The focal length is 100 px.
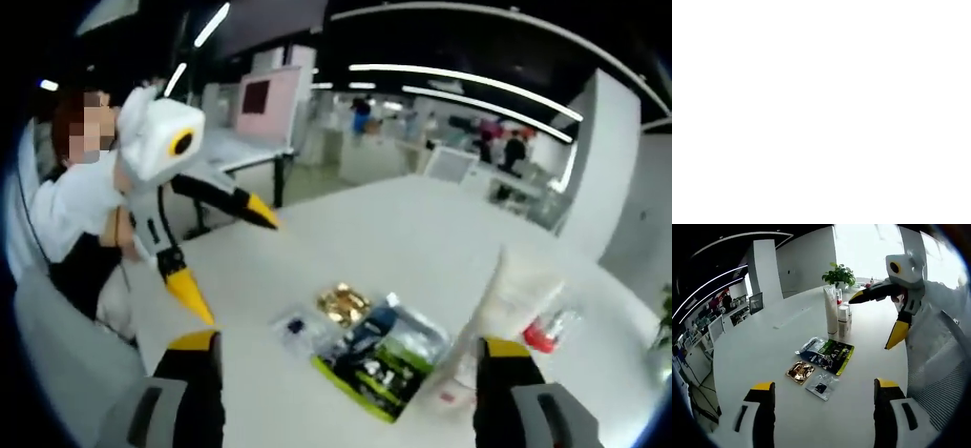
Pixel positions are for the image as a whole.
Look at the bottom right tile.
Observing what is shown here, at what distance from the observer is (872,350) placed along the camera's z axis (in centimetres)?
28.5

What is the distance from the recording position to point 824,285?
2.58 meters

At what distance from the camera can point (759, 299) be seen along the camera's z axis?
172.0 centimetres

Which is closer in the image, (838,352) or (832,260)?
(838,352)

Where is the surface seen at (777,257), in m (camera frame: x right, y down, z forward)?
(-1.775, -3.039, 2.577)

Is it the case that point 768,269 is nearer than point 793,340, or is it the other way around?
point 793,340

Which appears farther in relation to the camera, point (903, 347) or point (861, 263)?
point (861, 263)

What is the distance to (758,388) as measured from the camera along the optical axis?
72 millimetres

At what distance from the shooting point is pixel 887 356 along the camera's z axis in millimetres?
256

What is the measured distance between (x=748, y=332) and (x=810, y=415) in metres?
0.60

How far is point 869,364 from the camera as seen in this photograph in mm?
245

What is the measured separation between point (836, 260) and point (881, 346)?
2686mm

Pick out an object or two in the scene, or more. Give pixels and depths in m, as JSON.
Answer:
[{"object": "potted green plant", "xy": [839, 274], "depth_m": 0.896}, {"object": "white tabletop", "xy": [756, 345], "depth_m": 0.372}, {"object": "green-and-black printed pouch", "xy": [831, 356], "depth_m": 0.283}, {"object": "gold foil sachet", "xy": [800, 372], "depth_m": 0.251}, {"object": "shorter white bottle", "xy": [843, 319], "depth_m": 0.283}, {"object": "tall white squeeze tube", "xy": [831, 309], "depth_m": 0.278}]

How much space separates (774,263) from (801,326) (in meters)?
2.99

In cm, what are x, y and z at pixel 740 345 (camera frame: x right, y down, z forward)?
(-44.1, 4.9, 38.9)

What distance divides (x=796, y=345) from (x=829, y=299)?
0.20 metres

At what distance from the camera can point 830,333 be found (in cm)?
33.1

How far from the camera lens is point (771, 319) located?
593mm
